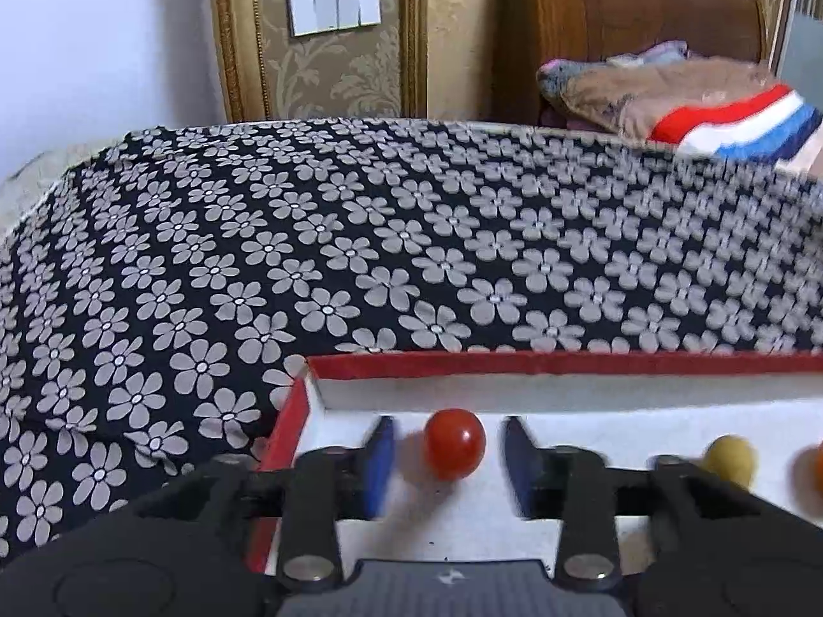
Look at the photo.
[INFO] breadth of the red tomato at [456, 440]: 0.9 in
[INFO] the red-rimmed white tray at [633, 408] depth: 8.2 in
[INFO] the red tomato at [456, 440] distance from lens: 6.9 in
